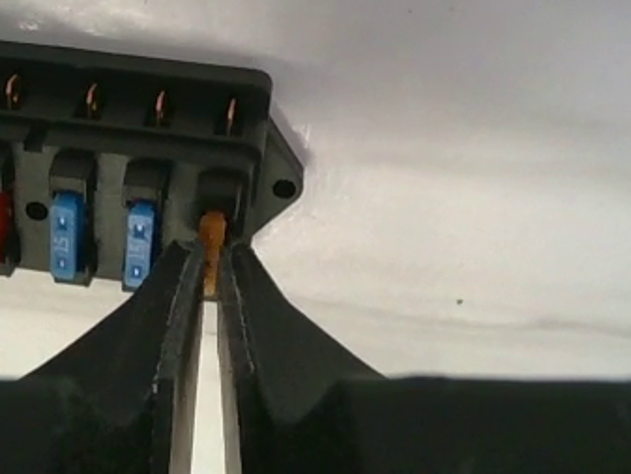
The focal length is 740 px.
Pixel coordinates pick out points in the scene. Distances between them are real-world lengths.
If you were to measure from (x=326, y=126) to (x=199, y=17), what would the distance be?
1.53 inches

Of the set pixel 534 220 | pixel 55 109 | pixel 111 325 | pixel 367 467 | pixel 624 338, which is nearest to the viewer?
pixel 367 467

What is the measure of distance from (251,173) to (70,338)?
0.098 meters

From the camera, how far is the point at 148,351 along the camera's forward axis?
87 millimetres

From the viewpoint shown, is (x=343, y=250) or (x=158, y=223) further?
(x=343, y=250)

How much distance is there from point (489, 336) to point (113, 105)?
0.401ft

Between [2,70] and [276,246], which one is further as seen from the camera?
[276,246]

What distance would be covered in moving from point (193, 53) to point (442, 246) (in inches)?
3.16

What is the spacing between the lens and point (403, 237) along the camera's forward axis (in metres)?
0.192

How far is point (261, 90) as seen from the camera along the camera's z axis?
15.8 centimetres

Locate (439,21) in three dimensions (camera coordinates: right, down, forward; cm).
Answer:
(2.6, -4.6, 15.6)

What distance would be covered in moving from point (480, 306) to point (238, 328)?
12.1 cm

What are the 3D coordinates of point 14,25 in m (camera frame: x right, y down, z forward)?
(-0.068, -0.047, 0.155)

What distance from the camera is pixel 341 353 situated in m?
0.092

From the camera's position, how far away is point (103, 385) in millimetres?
75

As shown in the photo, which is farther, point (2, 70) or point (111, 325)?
point (2, 70)

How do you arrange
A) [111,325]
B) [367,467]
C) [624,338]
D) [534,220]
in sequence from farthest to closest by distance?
[624,338], [534,220], [111,325], [367,467]

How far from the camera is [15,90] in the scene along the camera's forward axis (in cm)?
15.0

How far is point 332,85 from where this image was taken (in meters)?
0.165

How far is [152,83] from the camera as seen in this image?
15.6 centimetres

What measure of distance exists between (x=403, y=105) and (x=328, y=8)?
0.029 metres

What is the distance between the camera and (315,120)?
0.171 m

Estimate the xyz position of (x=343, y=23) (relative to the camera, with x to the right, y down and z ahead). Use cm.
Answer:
(0.6, -4.6, 15.6)
